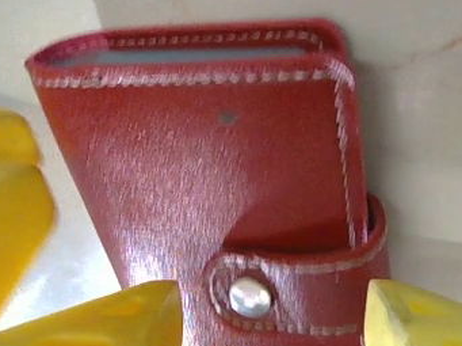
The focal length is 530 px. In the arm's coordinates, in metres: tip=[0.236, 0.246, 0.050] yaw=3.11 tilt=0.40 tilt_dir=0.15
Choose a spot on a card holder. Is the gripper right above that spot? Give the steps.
Card holder: at (217, 159)
Where the gripper would land: (309, 239)
Error right in the picture ≈ -0.019 m
Error up in the picture ≈ 0.015 m
Picture right, in the arm's axes = (cos(yaw), sin(yaw)) = (cos(3.11), sin(3.11)) = (-1.000, 0.032)
Picture up, in the arm's axes = (-sin(yaw), cos(yaw)) = (-0.032, -1.000)
Move = error right × picture right + error up × picture up = -0.019 × (-1.000, 0.032) + 0.015 × (-0.032, -1.000) = (0.019, -0.016) m
New position = tip + move = (0.236, 0.246) + (0.019, -0.016) = (0.255, 0.230) m
Distance to move = √(0.019² + (-0.016)²) = 0.025 m
Lined up (within 0.02 m)? 0.025 ≥ 0.02, so no
